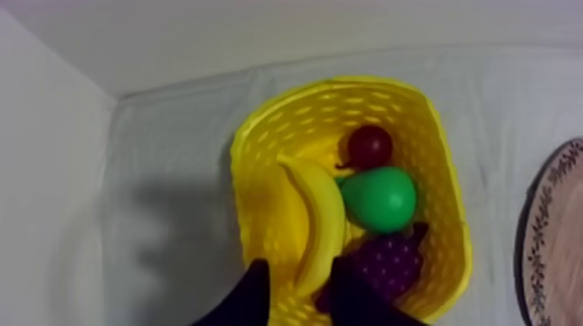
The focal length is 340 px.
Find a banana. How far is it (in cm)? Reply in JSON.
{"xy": [314, 181], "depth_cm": 35.9}
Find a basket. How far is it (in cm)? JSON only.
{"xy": [296, 127], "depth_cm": 35.1}
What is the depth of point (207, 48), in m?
0.400
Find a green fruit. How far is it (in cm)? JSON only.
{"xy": [379, 193], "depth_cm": 31.9}
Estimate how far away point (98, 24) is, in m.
0.323
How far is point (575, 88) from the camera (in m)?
0.357
